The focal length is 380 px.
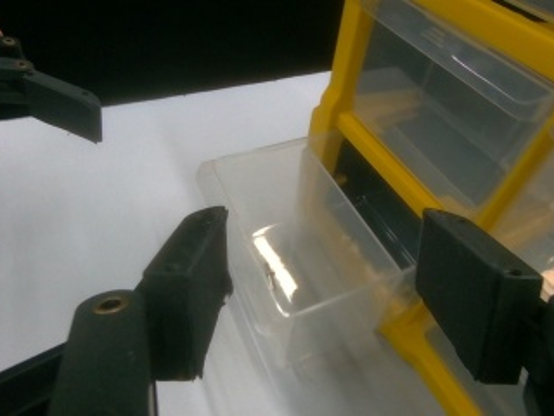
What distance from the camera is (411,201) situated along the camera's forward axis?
218mm

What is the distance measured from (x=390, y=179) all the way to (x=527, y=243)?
0.083m

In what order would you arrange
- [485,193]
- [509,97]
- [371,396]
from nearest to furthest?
[509,97], [485,193], [371,396]

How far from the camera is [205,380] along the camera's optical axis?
24.9 cm

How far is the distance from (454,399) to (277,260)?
0.520ft

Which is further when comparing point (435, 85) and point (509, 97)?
point (435, 85)

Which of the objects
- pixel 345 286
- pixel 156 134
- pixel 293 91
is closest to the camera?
pixel 345 286

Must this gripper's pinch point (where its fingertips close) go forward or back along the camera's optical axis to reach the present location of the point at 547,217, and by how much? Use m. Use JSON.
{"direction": "forward", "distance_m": 0.048}

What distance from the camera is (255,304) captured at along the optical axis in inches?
7.65

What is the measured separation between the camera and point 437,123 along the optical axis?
0.205 metres

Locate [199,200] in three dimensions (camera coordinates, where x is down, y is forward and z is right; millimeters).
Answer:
(-7, 360, -73)

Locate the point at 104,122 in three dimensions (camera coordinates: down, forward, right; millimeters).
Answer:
(-97, 429, -194)

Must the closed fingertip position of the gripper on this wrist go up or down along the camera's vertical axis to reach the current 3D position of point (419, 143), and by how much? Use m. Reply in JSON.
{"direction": "up", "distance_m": 0.044}

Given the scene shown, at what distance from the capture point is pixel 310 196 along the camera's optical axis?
0.924ft

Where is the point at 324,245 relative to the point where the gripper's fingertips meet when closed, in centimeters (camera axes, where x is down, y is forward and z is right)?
(2.3, 18.3, 2.5)

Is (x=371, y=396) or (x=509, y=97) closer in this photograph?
(x=509, y=97)

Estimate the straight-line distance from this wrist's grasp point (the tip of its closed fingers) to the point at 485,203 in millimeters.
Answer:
118

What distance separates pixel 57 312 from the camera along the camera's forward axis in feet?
0.902

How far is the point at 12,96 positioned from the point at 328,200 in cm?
18.7

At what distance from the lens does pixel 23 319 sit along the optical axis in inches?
10.64

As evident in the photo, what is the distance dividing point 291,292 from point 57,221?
21.2 centimetres

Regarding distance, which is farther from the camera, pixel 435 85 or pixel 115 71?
pixel 115 71

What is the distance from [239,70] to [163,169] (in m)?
0.204

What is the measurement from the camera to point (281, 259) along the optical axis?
12.51 inches

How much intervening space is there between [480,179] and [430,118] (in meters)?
0.045

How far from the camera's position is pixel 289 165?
272 mm

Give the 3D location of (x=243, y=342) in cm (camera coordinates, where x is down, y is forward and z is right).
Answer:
(9.5, 26.8, -2.4)
